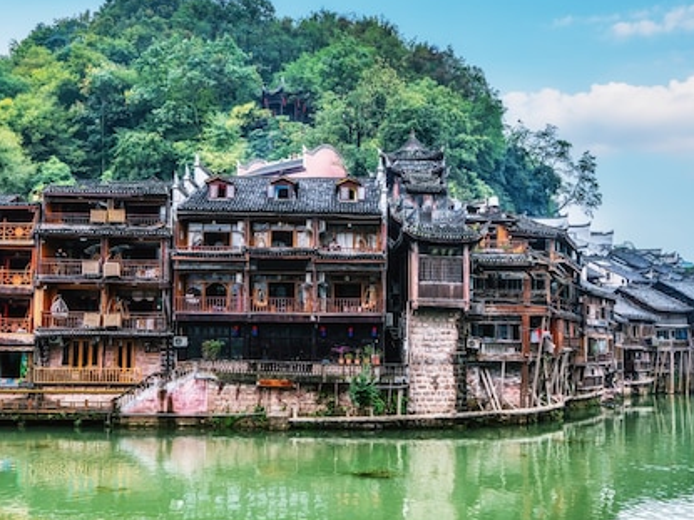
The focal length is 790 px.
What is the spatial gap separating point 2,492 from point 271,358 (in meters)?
16.2

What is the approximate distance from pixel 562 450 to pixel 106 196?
22.7 meters

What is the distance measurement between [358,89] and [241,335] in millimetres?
32131

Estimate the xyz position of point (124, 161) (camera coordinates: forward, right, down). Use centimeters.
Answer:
(5715, -1615, -716)

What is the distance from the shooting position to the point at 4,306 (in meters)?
37.1

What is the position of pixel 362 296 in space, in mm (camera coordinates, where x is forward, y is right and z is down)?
(36833, 692, 1710)

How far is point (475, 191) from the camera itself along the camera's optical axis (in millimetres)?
62174

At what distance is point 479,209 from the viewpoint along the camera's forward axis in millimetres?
45101

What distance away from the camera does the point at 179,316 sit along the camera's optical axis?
35020mm

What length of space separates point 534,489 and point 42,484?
14614 millimetres

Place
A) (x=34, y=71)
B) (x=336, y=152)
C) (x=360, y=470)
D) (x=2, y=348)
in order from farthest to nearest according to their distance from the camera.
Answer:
1. (x=34, y=71)
2. (x=336, y=152)
3. (x=2, y=348)
4. (x=360, y=470)

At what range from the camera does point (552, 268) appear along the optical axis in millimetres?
39856

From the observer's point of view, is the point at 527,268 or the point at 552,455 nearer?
the point at 552,455

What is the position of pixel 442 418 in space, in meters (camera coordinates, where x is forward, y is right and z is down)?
(33.74, 4.04, 6.75)

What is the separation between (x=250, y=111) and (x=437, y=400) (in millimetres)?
38605

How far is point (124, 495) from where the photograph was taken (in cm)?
2174

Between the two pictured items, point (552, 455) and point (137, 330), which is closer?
point (552, 455)

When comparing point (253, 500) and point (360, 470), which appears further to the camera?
point (360, 470)

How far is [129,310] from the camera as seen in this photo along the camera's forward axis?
37.2m

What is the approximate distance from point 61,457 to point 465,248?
62.3 ft

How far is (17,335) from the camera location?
35.4 metres

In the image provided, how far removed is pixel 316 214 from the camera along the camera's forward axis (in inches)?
1414

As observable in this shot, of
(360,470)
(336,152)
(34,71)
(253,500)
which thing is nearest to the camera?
(253,500)
